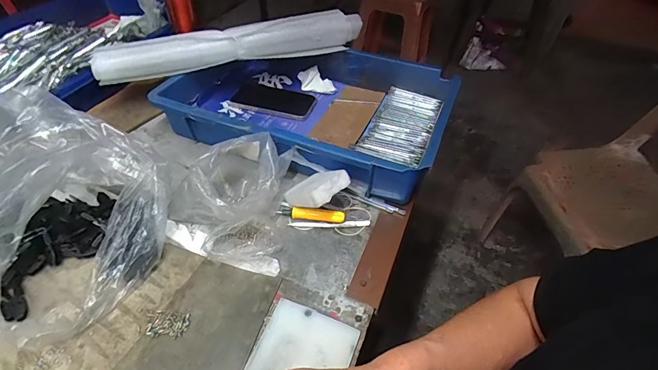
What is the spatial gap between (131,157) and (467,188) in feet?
3.98

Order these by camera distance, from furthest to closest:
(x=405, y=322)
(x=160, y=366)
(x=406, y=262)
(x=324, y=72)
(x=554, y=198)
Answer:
1. (x=406, y=262)
2. (x=405, y=322)
3. (x=554, y=198)
4. (x=324, y=72)
5. (x=160, y=366)

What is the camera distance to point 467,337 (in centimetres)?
31.5

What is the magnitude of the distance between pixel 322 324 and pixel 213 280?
0.450 ft

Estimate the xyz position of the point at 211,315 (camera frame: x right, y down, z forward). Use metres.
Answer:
(-0.126, 0.141, 0.392)

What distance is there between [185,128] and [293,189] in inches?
8.32

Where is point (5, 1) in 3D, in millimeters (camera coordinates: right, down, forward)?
(-1330, -757, 1501)

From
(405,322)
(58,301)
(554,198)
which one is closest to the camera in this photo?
(58,301)

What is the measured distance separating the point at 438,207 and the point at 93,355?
3.995 feet

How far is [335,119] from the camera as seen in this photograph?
2.015 feet

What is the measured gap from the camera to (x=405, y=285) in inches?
43.52

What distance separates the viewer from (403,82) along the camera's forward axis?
64.2cm

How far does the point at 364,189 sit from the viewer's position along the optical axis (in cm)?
49.8

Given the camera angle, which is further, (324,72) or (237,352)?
(324,72)

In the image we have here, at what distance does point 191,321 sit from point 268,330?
0.274 ft

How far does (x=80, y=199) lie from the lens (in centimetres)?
49.1

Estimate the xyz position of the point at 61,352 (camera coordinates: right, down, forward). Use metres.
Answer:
(-0.265, 0.166, 0.361)

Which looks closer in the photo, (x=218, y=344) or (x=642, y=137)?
(x=218, y=344)

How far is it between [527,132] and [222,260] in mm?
1441

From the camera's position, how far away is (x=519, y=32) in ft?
5.55

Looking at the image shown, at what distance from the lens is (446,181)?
138.0 cm

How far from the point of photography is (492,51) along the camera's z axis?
5.673ft

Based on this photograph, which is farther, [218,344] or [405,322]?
[405,322]
